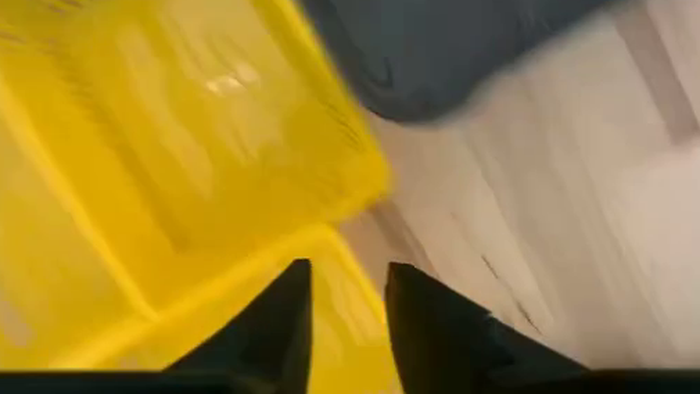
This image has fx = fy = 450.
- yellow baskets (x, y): (149, 126)
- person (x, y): not in the image
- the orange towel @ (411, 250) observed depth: not visible
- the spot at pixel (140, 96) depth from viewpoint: 20.7 cm
